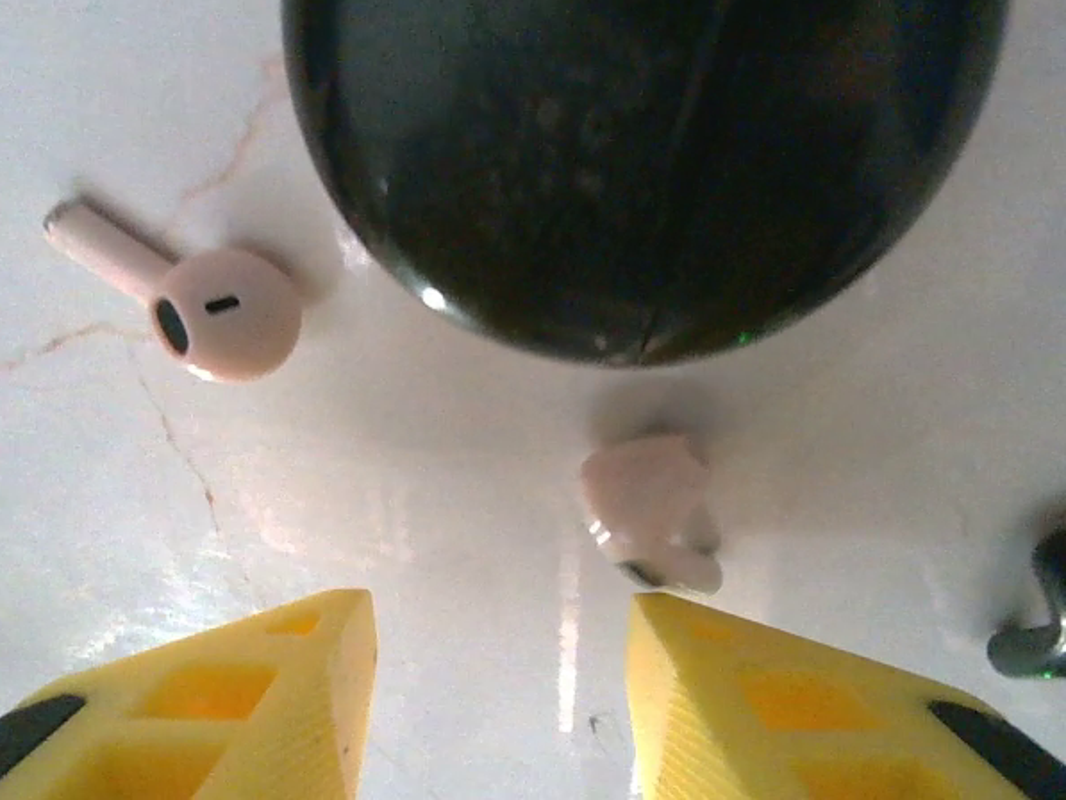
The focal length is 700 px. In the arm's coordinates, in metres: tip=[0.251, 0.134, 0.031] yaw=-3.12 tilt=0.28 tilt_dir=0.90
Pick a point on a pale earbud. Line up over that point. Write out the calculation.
Pale earbud: pixel (643, 486)
Going straight down, the gripper lands at: (520, 524)
Gap right in the picture ≈ 0.016 m
Gap up in the picture ≈ 0.021 m
Picture right, in the arm's axes = (cos(yaw), sin(yaw)) = (cos(-3.12), sin(-3.12)) = (-1.000, -0.022)
Picture up, in the arm's axes = (-sin(yaw), cos(yaw)) = (0.022, -1.000)
Move = gap right × picture right + gap up × picture up = 0.016 × (-1.000, -0.022) + 0.021 × (0.022, -1.000) = (-0.016, -0.021) m
Goal = tip + move = (0.251, 0.134) + (-0.016, -0.021) = (0.235, 0.113) m
Distance to move = √((-0.016)² + (-0.021)²) = 0.026 m
Lined up before moving (within 0.02 m)? 0.026 ≥ 0.02, so no
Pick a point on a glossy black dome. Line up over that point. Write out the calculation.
Glossy black dome: pixel (620, 152)
Going straight down, the gripper lands at: (520, 524)
Gap right in the picture ≈ 0.009 m
Gap up in the picture ≈ 0.068 m
Picture right, in the arm's axes = (cos(yaw), sin(yaw)) = (cos(-3.12), sin(-3.12)) = (-1.000, -0.022)
Picture up, in the arm's axes = (-sin(yaw), cos(yaw)) = (0.022, -1.000)
Move = gap right × picture right + gap up × picture up = 0.009 × (-1.000, -0.022) + 0.068 × (0.022, -1.000) = (-0.008, -0.068) m
Goal = tip + move = (0.251, 0.134) + (-0.008, -0.068) = (0.243, 0.066) m
Distance to move = √((-0.008)² + (-0.068)²) = 0.068 m
Lined up before moving (within 0.02 m)? 0.068 ≥ 0.02, so no
